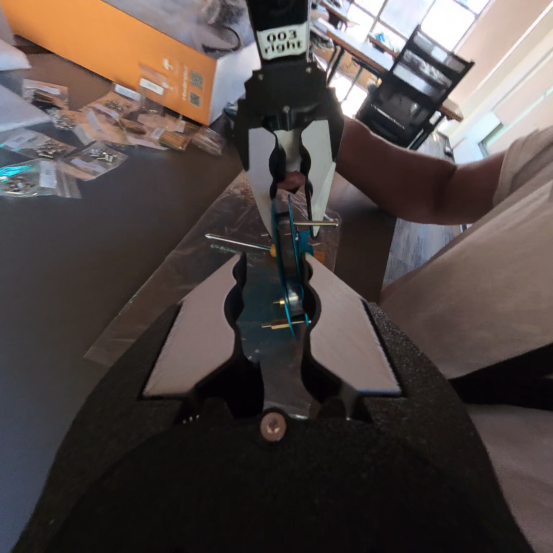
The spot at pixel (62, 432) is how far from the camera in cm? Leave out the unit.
14.0

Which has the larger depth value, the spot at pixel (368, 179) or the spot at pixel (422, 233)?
spot at pixel (422, 233)

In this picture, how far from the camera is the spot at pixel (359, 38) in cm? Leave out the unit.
387.5

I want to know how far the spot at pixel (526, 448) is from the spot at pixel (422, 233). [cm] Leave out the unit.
241.4

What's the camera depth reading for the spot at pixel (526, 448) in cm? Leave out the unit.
13.2

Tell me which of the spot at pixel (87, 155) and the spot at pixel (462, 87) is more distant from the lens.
spot at pixel (462, 87)

